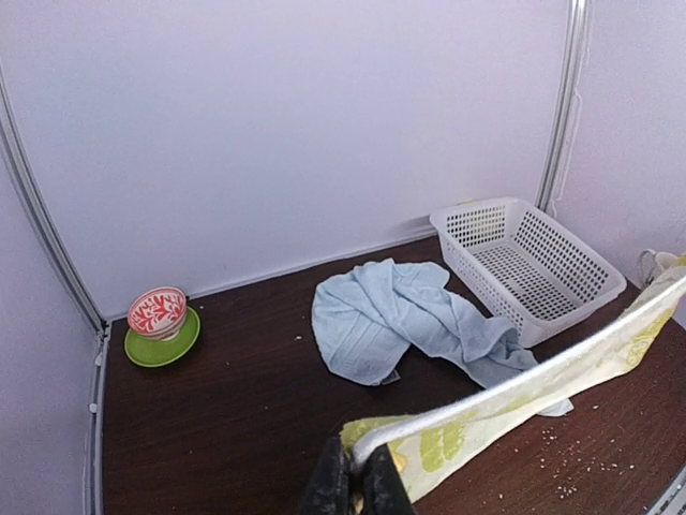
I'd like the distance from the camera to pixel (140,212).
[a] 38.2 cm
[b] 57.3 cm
[b] 57.3 cm
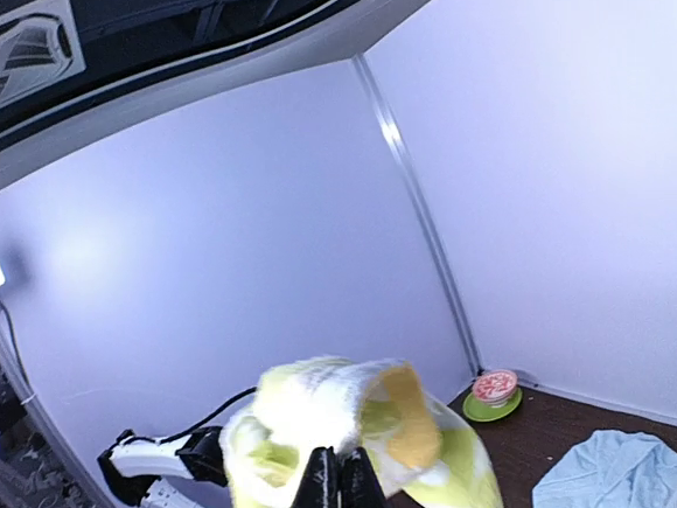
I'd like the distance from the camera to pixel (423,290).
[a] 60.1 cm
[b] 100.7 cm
[b] 100.7 cm
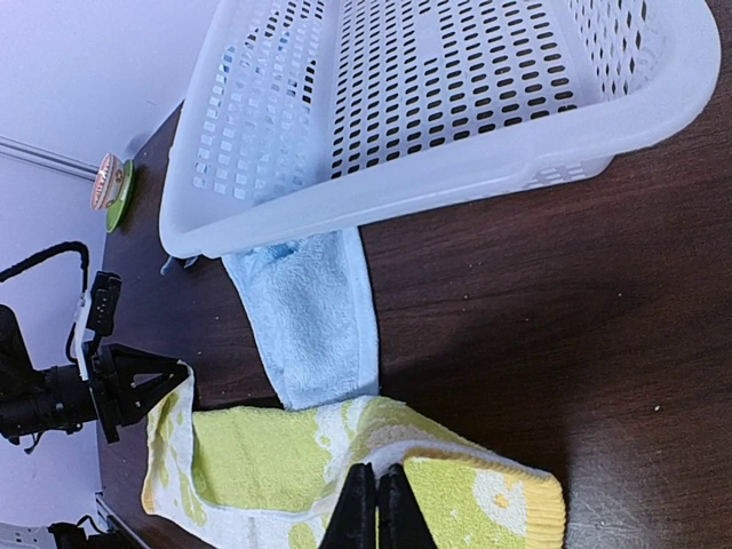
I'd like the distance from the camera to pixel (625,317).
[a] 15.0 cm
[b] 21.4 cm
[a] 15.0 cm
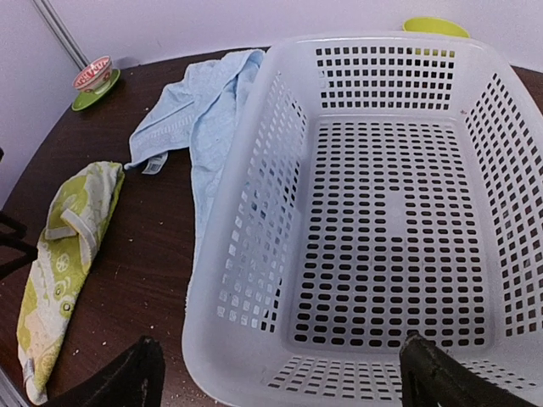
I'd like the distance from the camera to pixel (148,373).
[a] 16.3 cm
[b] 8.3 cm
[b] 8.3 cm
